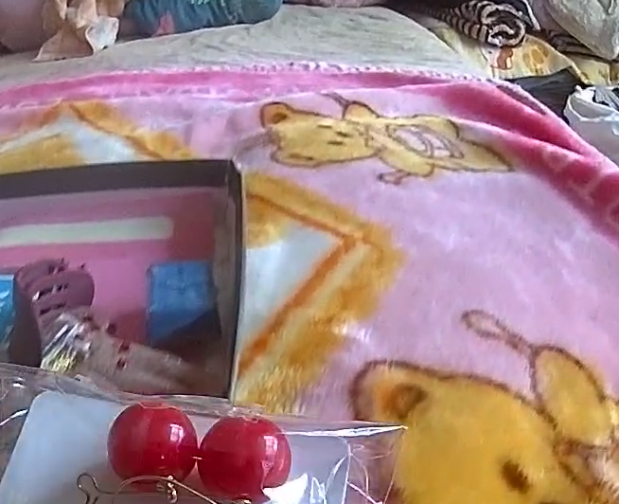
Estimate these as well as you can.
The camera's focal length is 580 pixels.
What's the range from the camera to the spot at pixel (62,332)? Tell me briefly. 21.1 centimeters.
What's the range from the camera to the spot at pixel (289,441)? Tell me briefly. 11.7 centimeters.
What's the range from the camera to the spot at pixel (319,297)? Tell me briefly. 28.8 centimeters.
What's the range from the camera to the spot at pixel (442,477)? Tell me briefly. 18.8 centimeters.
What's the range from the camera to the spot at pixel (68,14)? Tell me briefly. 102.5 centimeters.
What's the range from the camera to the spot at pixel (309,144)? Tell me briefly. 48.1 centimeters.
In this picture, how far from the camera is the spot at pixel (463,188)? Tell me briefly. Somewhere near 42.5 centimeters.
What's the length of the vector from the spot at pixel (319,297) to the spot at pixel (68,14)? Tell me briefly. Approximately 100.1 centimeters.
